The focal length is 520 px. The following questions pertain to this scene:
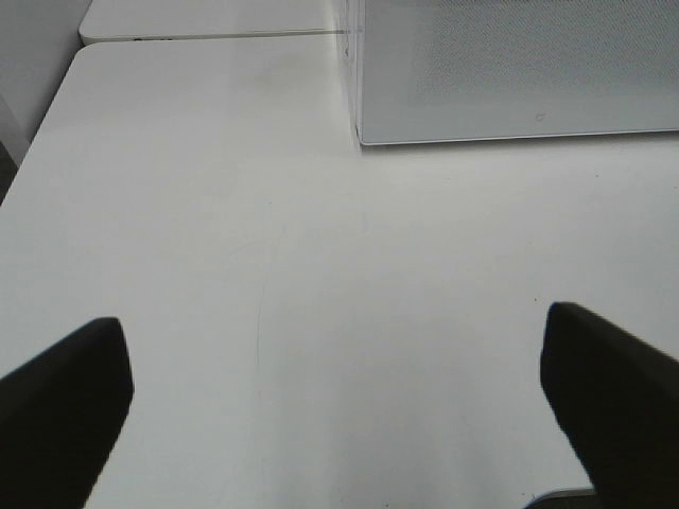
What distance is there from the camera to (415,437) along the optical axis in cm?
35.1

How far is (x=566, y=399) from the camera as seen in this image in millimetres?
113

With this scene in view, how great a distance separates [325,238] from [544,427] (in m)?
0.226

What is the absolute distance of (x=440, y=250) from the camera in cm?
45.4

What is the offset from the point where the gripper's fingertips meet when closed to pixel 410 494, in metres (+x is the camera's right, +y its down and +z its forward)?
(0.045, 0.132, 0.208)

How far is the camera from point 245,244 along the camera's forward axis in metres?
0.464

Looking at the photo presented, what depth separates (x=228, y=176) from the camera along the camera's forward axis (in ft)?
1.715

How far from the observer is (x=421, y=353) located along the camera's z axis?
391 mm

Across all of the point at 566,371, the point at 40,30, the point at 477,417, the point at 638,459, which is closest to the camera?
the point at 638,459

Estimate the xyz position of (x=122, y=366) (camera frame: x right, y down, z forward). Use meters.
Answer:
(-0.048, 0.030, 0.119)

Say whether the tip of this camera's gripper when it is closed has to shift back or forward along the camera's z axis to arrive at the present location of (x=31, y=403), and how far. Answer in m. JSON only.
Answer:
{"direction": "back", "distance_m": 0.035}

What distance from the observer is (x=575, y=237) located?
46.1cm

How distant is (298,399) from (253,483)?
6.0 cm

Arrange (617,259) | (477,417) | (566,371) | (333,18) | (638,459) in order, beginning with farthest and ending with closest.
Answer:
(333,18), (617,259), (477,417), (566,371), (638,459)

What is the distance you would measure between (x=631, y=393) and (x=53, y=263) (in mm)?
468

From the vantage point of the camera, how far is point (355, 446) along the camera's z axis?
0.348 meters

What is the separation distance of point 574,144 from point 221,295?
38.3 centimetres

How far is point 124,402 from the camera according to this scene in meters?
0.118

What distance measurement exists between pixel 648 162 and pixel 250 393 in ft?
1.431

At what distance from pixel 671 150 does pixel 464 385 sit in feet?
1.142

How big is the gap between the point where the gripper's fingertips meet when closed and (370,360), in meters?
0.276

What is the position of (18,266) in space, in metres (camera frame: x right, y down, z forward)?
(-0.273, 0.030, 0.452)

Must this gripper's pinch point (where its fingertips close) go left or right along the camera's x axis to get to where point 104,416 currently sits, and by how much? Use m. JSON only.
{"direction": "left", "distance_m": 0.048}

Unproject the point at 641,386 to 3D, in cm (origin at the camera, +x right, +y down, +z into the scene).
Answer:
(5.0, 2.6, 8.8)

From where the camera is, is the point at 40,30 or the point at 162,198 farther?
the point at 40,30

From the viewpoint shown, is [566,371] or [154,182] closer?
[566,371]

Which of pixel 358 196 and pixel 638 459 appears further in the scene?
pixel 358 196
